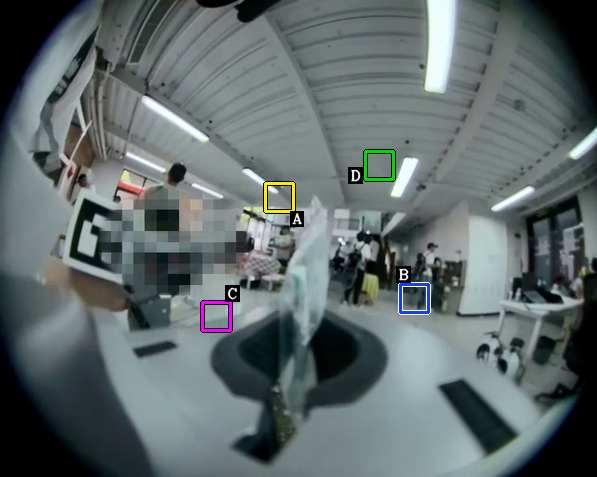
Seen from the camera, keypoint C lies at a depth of 5.3 feet.
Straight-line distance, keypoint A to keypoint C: 13.5 feet.
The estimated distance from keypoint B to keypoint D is 12.1 feet.
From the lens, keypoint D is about 7.7 feet away.
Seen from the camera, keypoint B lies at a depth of 10.3 feet.
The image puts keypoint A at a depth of 16.1 feet.
